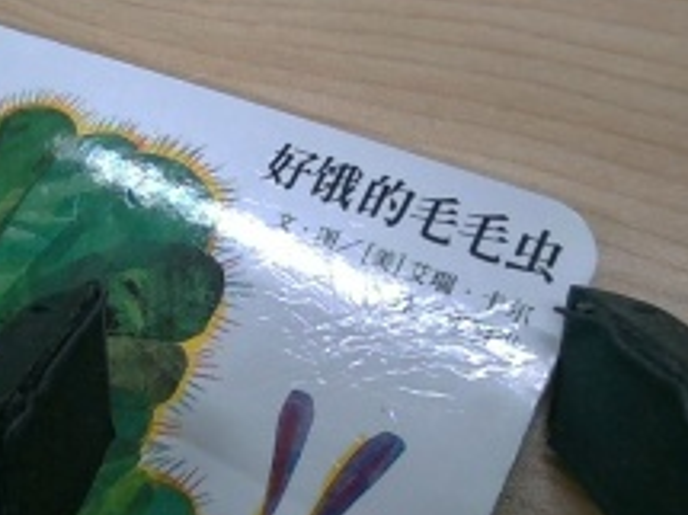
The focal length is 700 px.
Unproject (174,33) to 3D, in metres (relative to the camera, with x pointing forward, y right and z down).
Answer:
(0.159, -0.039, -0.052)

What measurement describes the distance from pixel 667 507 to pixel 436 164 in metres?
0.073

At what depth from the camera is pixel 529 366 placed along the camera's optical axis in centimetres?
11.0

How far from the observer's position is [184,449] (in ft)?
0.394

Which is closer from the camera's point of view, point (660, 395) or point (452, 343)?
point (660, 395)

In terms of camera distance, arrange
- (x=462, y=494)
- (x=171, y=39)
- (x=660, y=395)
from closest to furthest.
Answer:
1. (x=660, y=395)
2. (x=462, y=494)
3. (x=171, y=39)

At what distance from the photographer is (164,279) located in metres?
0.134

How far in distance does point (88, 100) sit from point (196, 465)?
0.088 m

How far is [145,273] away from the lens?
13.5 centimetres

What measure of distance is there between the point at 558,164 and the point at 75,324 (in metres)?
0.087

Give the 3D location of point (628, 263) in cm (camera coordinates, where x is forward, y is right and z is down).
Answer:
(11.9, 4.6, 0.1)

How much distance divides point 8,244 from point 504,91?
0.352 ft

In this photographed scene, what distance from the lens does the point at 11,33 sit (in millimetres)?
169

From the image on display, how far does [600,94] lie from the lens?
132 mm

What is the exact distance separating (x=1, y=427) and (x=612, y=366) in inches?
2.60

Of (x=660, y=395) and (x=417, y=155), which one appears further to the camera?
(x=417, y=155)

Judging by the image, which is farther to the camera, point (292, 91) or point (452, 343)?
point (292, 91)

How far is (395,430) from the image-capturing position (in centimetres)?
11.4

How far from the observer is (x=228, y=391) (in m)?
0.122

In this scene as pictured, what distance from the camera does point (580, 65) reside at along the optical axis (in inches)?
5.31

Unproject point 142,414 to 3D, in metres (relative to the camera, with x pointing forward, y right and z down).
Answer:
(0.121, -0.036, 0.028)

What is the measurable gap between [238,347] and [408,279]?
0.107 ft

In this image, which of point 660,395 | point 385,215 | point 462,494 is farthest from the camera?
point 385,215
